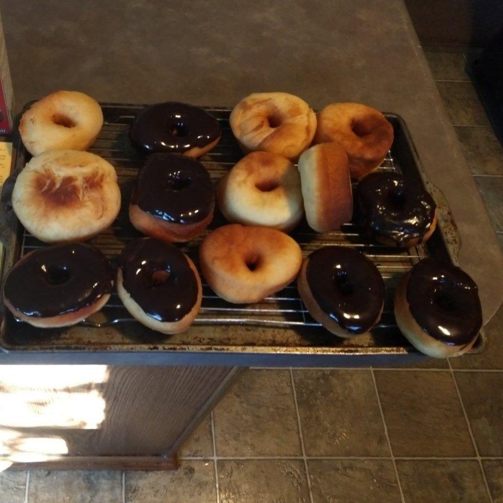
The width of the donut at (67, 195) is 99 mm.
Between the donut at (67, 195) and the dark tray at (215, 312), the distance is 172 mm.
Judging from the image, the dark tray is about 410 mm long.
